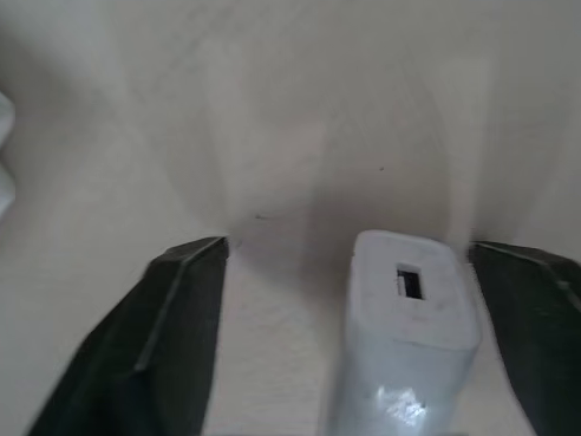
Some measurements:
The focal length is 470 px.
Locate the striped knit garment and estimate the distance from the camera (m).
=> not in the image
What distance separates the charger from the camera? Give it in m.
=> ~0.080 meters
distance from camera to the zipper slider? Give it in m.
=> not in frame
Depth of the spot at column 383, row 246 from the viewer? Give it in m.
=> ~0.091 meters
